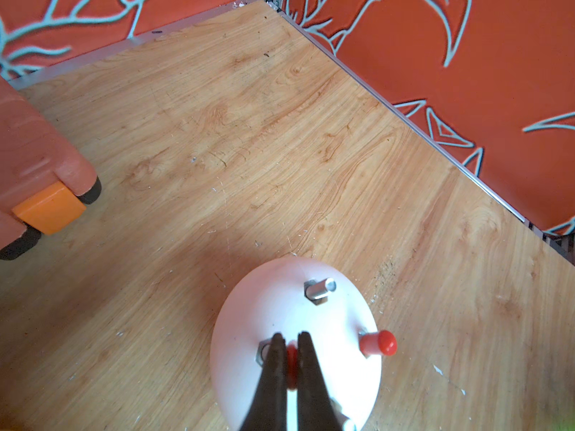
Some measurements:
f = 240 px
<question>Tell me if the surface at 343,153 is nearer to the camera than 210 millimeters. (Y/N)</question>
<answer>N</answer>
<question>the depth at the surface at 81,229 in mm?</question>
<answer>About 226 millimeters from the camera.</answer>
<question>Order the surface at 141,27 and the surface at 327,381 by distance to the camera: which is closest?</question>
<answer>The surface at 327,381 is nearer.</answer>
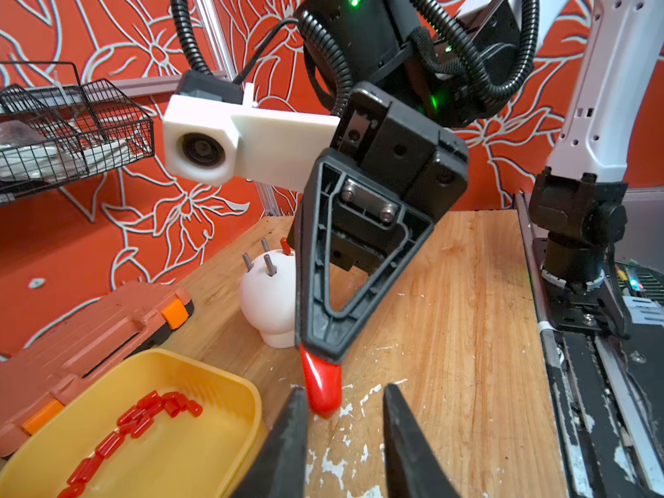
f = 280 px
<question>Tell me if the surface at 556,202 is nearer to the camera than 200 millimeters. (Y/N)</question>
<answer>N</answer>
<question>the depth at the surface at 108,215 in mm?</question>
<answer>About 599 millimeters from the camera.</answer>
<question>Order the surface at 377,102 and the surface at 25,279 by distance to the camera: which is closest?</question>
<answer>The surface at 377,102 is nearer.</answer>
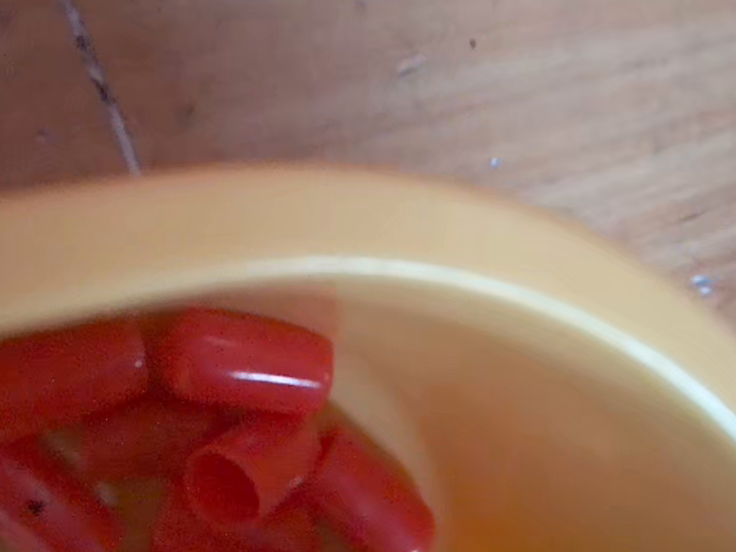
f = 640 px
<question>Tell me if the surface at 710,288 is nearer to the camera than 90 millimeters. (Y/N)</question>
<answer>N</answer>
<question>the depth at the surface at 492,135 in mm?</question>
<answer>About 114 millimeters from the camera.</answer>
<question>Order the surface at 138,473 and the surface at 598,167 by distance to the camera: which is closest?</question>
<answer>The surface at 138,473 is nearer.</answer>
